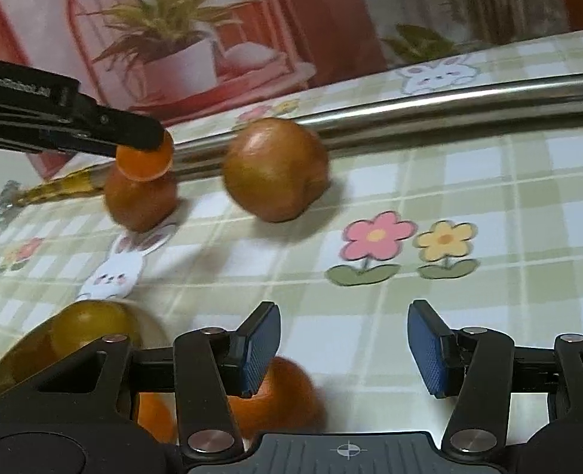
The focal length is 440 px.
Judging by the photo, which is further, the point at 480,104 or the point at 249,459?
the point at 480,104

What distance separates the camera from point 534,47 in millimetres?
350

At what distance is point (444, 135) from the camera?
0.954ft

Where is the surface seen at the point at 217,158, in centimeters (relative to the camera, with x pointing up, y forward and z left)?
(6.8, 38.5, 6.6)

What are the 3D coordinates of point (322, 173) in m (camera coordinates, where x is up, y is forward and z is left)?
(0.039, 0.278, -0.019)

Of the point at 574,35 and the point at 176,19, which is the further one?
the point at 176,19

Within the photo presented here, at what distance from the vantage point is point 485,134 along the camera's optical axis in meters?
0.271

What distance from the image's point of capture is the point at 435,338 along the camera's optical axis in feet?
0.330

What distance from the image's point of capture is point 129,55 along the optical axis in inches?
28.55

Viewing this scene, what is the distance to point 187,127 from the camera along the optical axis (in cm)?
54.3

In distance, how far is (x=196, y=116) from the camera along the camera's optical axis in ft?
2.571

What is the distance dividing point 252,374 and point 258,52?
65.8cm

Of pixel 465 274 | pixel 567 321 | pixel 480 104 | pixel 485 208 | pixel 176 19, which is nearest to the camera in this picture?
pixel 567 321

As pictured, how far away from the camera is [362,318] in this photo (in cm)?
20.6

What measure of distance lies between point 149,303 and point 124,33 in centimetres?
60.6

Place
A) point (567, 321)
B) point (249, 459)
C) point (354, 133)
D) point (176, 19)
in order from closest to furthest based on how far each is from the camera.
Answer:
1. point (249, 459)
2. point (567, 321)
3. point (354, 133)
4. point (176, 19)

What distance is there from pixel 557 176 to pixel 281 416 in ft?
0.624

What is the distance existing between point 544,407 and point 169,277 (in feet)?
0.802

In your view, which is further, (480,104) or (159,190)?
(159,190)

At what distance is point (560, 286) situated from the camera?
0.166 m

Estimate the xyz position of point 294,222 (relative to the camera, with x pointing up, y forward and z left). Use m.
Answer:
(0.009, 0.287, -0.002)

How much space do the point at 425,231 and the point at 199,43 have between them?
59.6cm

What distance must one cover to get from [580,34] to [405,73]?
7.55 inches
